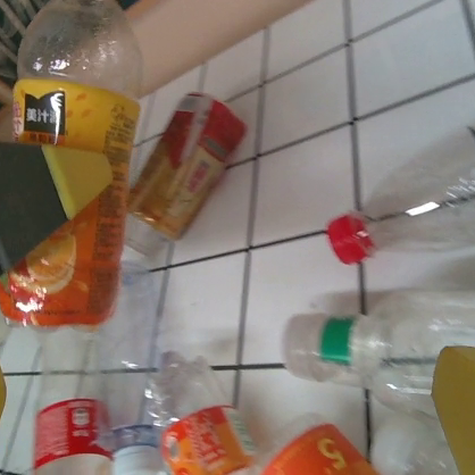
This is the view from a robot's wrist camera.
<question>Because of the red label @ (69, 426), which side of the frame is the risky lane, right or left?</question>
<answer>Left</answer>
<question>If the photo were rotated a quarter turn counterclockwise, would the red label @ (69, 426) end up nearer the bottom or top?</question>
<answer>Bottom</answer>
